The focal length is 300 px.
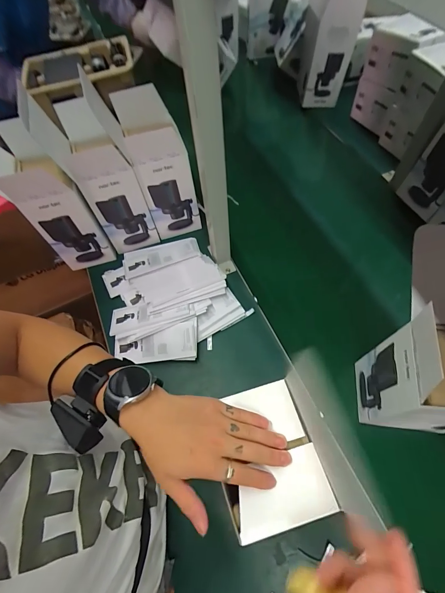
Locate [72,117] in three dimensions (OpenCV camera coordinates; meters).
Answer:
(-0.301, -0.359, 0.601)

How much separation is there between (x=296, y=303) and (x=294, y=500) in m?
0.790

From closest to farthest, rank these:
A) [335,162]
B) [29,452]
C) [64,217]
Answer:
[29,452]
[64,217]
[335,162]

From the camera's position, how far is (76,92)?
586 mm

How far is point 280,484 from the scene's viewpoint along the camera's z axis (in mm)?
340

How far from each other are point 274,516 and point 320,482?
6.2 centimetres

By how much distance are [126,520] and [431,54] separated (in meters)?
1.086

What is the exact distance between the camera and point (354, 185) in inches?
42.37

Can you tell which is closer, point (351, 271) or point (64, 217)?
point (64, 217)

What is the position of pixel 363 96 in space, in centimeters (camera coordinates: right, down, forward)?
(42.7, -60.6, 90.9)

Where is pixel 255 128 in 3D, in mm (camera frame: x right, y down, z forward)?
(130, -662, 1180)

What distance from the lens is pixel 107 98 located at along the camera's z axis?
2.045ft

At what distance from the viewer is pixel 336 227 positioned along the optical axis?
121.5 cm

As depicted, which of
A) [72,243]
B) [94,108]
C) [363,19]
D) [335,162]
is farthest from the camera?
[335,162]

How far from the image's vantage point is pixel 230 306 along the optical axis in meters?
0.681

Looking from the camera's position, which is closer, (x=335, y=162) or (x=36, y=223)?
(x=36, y=223)

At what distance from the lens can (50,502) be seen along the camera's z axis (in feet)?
0.918

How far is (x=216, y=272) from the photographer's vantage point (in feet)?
2.285

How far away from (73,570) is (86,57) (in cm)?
83.2

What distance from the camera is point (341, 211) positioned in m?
1.189

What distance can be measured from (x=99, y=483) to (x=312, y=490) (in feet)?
0.780

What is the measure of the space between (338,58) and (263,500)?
3.713 feet

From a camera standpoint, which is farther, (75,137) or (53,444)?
(75,137)
